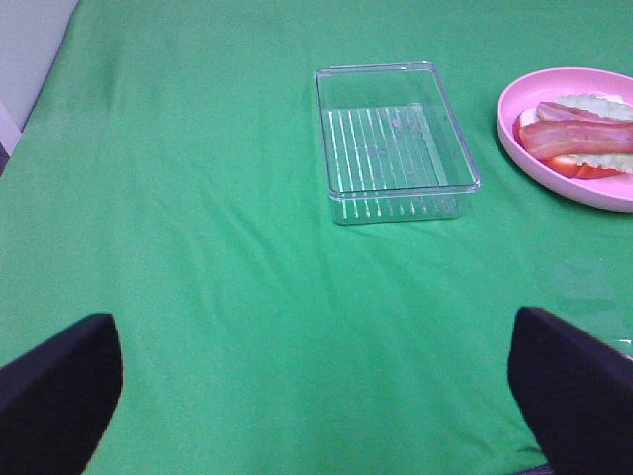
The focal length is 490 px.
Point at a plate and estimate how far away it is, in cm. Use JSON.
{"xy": [510, 140], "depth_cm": 49.2}
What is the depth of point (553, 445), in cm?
10.4
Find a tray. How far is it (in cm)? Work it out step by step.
Location: (396, 203)
Endpoints: (324, 150), (460, 134)
Apparent span = sqrt((460 - 324)**2 + (150 - 134)**2) = 137 px
Physical span ~ 14.1 cm
Distance = focal length * physical span / apparent span = 490 * 14.1 / 137 = 50.4 cm
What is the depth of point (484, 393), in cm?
35.9
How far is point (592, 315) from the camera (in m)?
0.399
